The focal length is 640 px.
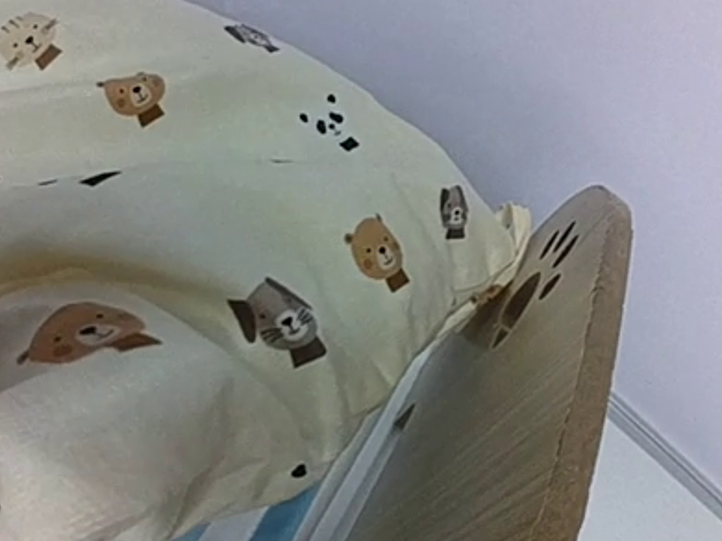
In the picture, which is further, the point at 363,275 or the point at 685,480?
the point at 685,480

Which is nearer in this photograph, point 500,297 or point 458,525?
point 458,525

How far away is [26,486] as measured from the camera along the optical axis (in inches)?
3.37

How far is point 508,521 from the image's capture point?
0.163 meters

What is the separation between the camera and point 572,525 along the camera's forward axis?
148 mm

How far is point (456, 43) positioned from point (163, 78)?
1.111 feet

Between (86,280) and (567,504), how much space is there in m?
0.143

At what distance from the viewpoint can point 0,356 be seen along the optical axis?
0.123 metres

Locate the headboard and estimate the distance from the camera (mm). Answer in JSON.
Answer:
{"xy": [521, 456], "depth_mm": 187}

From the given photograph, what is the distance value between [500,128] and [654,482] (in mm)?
359

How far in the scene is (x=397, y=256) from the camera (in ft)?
0.882

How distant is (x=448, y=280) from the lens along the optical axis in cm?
30.9

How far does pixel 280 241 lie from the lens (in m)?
0.223

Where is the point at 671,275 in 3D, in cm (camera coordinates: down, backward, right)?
(0.3, -52.2, 27.6)

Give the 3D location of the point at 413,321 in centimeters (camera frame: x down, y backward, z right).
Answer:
(2.1, -26.3, 2.2)

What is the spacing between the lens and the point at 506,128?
553 millimetres

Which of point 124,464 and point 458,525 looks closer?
point 124,464

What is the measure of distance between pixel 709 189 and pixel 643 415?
0.820ft
